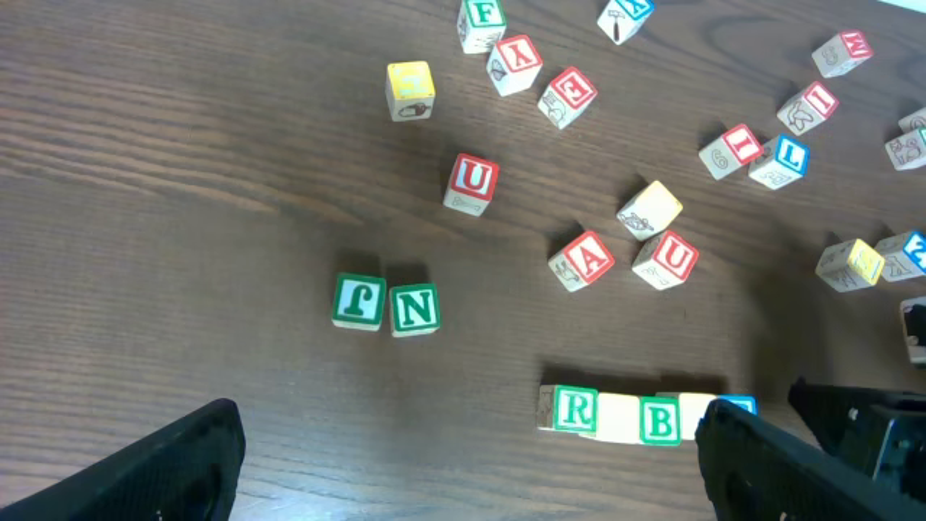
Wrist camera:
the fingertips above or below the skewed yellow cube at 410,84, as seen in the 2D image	Below
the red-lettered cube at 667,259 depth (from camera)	34.4 centimeters
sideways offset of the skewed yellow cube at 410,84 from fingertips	4.0 centimeters left
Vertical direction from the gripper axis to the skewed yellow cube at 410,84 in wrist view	Up
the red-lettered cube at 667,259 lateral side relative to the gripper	Right
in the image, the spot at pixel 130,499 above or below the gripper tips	Below
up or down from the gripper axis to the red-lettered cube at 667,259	Down
